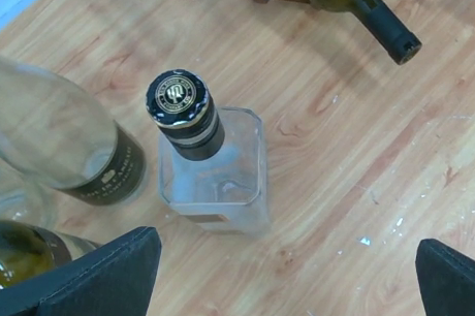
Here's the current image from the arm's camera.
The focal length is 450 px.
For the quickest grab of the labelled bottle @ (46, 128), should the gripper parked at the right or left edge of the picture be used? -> left
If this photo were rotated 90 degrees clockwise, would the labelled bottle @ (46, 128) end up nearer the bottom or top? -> top
